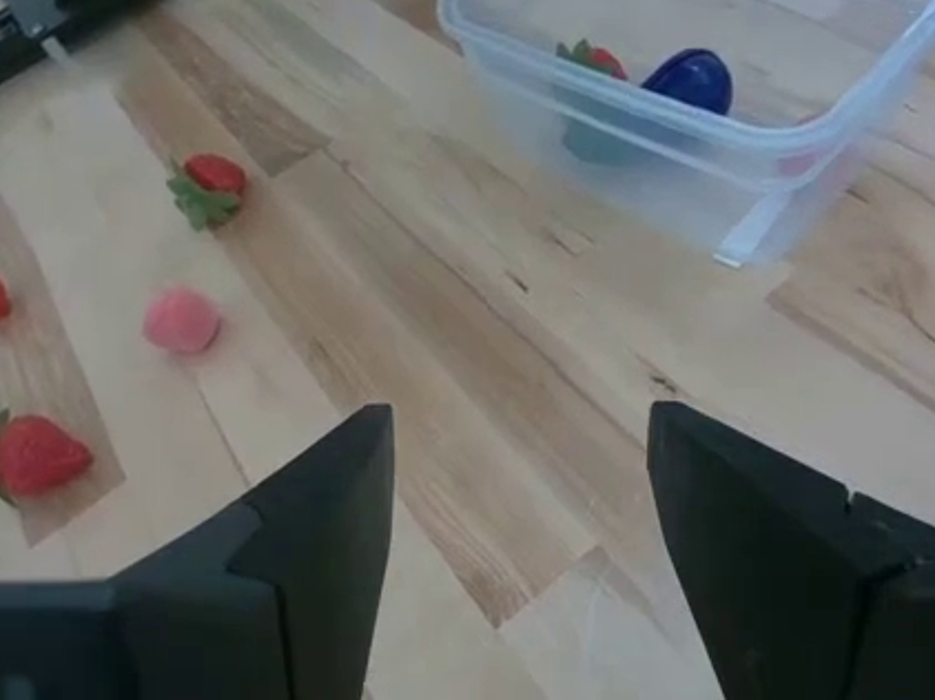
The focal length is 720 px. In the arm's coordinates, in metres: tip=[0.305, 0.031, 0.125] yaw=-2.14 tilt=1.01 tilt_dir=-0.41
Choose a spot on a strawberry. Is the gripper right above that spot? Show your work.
Strawberry: at (25, 457)
Where the gripper would land: (597, 634)
Offset right in the picture ≈ -0.222 m
Offset up in the picture ≈ 0.072 m
Picture right, in the arm's axes = (cos(yaw), sin(yaw)) = (cos(-2.14), sin(-2.14)) = (-0.539, -0.842)
Picture up, in the arm's axes = (-sin(yaw), cos(yaw)) = (0.842, -0.539)
Move = offset right × picture right + offset up × picture up = -0.222 × (-0.539, -0.842) + 0.072 × (0.842, -0.539) = (0.180, 0.148) m
Target = tip + move = (0.305, 0.031) + (0.180, 0.148) = (0.485, 0.179) m
Length of the move = √(0.180² + 0.148²) = 0.233 m
Lined up (within 0.02 m)? 0.233 ≥ 0.02, so no
